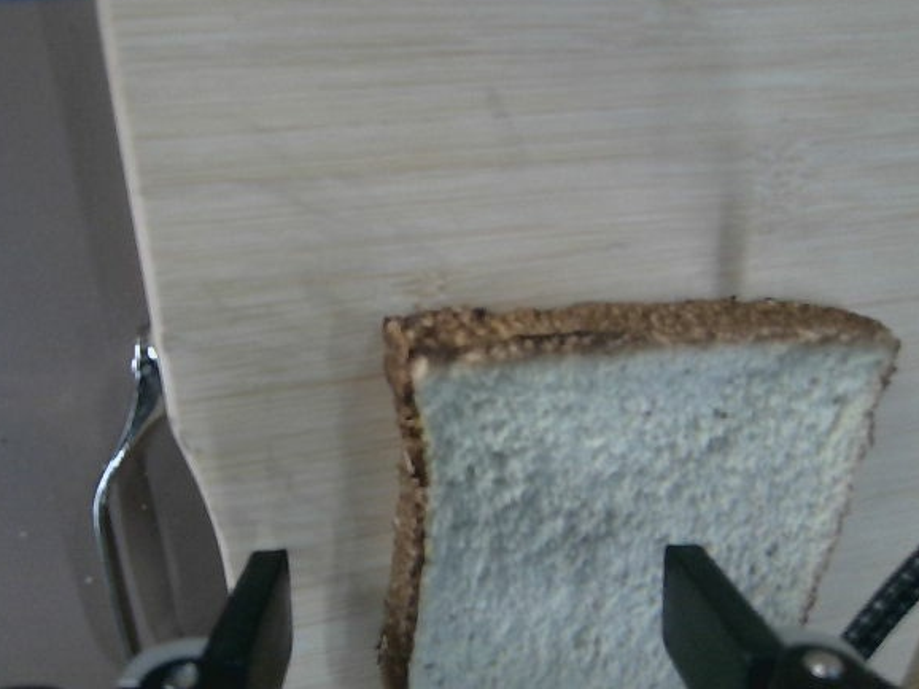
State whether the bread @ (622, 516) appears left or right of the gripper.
Right.

